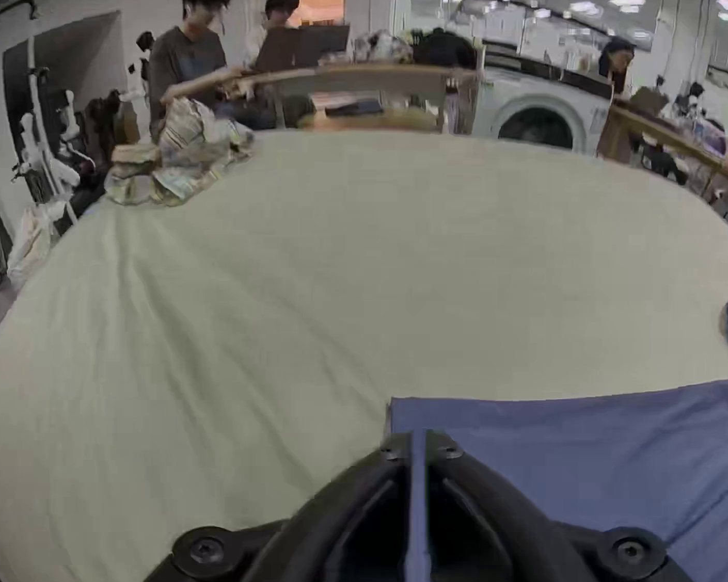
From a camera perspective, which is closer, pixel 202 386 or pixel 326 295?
pixel 202 386

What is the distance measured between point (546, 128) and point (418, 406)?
1279 millimetres

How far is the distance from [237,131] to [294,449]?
62.9cm

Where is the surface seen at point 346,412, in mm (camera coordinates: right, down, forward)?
(-14, 83, 192)

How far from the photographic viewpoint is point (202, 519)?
0.459 feet

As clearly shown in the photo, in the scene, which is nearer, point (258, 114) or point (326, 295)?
point (326, 295)

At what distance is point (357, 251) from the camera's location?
31.6cm

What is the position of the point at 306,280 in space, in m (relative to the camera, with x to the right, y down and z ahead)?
(-0.056, -0.010, 0.286)

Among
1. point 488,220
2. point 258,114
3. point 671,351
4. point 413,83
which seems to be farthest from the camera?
point 258,114

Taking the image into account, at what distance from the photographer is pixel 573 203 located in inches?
15.99

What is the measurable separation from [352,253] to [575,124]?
3.973 feet

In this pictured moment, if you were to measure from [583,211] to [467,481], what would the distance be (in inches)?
19.62

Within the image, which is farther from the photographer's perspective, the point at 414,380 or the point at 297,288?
the point at 297,288

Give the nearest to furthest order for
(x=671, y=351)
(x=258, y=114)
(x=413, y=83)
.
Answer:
(x=671, y=351)
(x=413, y=83)
(x=258, y=114)

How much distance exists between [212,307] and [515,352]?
27.9 cm

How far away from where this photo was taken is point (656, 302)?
0.234 meters

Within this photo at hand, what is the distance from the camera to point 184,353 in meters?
0.232

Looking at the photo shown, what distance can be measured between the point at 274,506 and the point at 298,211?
1.115 ft

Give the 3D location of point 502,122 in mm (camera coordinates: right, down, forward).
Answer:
(519, -683, 958)

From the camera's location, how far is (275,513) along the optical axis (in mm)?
146

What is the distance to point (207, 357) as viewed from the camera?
9.01 inches

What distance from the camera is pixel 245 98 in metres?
1.196

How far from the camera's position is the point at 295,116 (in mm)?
1382
